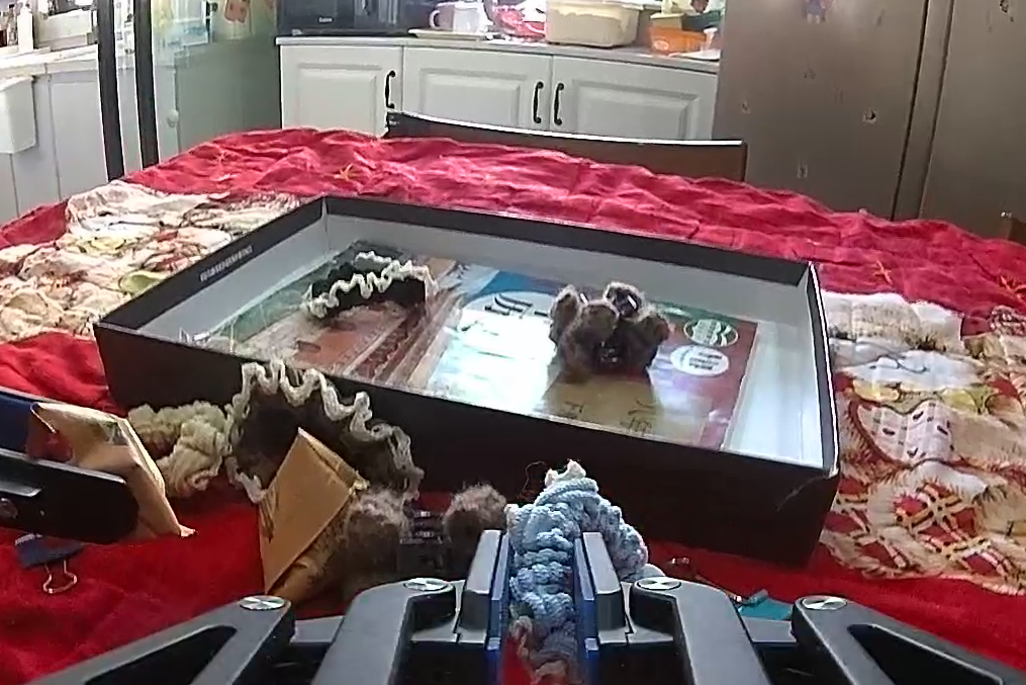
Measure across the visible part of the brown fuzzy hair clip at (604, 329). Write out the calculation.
Physical size: about 5.6 cm
Opposite edges: (550, 336), (668, 322)
Size in pixels = sqrt((668 - 550)^2 + (336 - 322)^2) = 119 px
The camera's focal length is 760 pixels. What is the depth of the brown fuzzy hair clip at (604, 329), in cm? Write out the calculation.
Depth = focal length * physical size / size in pixels = 760 * 5.6 / 119 = 35.8 cm
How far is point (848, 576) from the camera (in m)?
0.245
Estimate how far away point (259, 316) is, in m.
0.390
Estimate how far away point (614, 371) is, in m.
0.357
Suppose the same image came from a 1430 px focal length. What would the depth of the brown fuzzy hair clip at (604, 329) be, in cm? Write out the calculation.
Depth = focal length * physical size / size in pixels = 1430 * 5.6 / 119 = 67.3 cm
